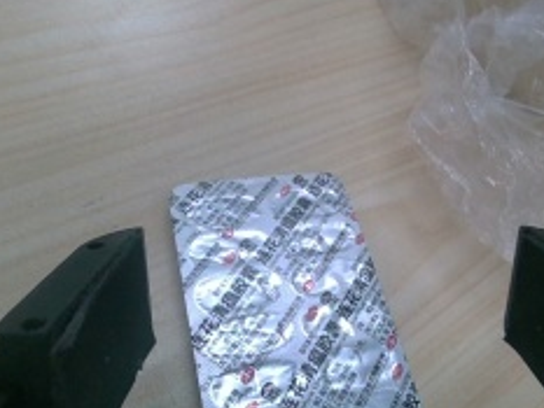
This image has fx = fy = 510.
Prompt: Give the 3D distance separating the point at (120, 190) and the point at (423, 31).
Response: 0.145 meters.

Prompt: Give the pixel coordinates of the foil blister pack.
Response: (288, 322)

